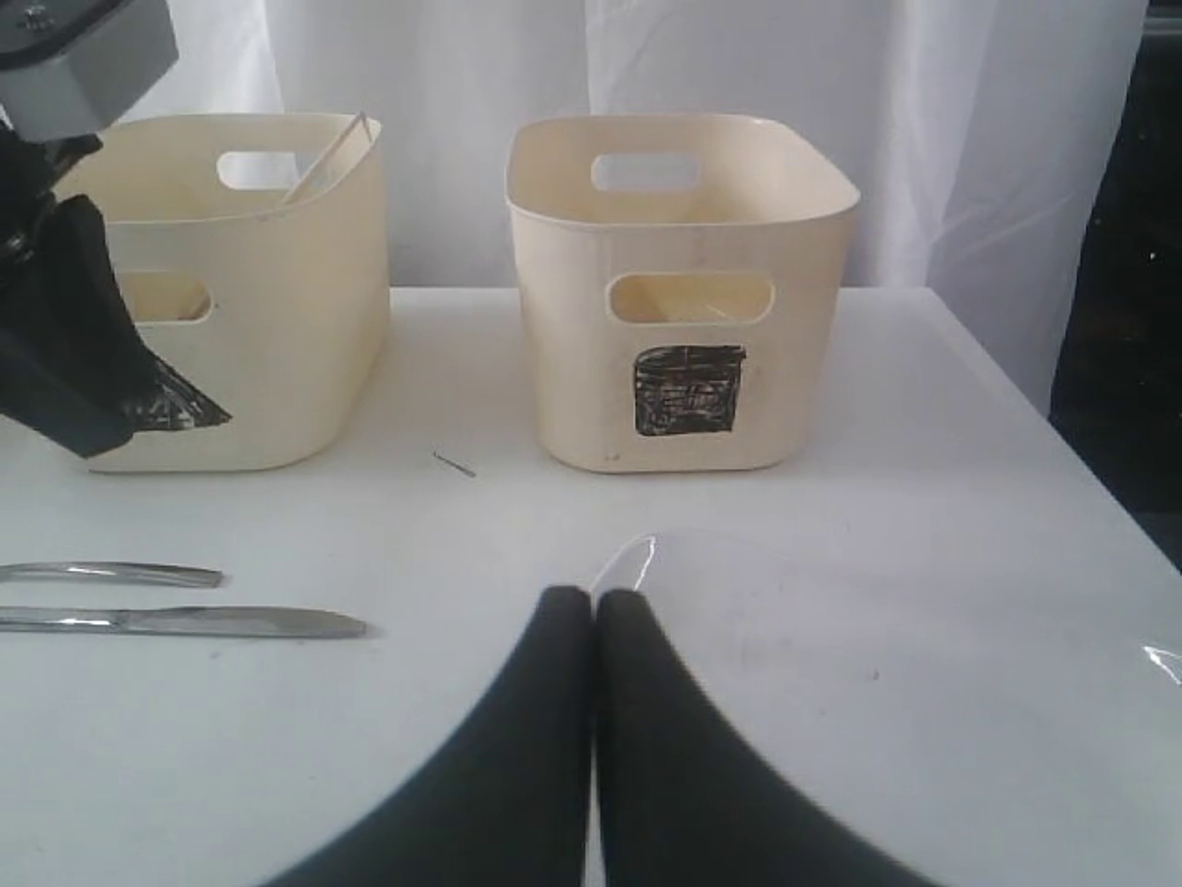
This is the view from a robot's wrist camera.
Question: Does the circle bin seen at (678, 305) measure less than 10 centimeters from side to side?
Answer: nope

